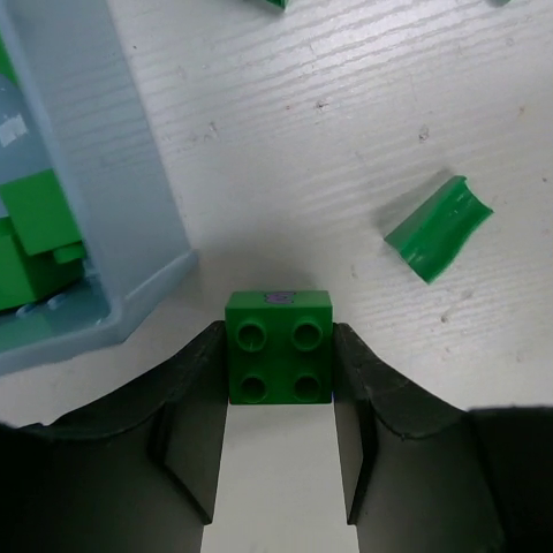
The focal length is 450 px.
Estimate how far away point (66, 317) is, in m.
0.102
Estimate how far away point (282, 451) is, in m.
0.172
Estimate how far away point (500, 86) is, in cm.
14.2
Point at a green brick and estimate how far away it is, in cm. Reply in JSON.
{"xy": [279, 343], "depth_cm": 13.0}
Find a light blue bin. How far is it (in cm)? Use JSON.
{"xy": [98, 173], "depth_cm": 9.9}
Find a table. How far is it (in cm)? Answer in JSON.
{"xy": [524, 105], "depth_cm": 14.4}
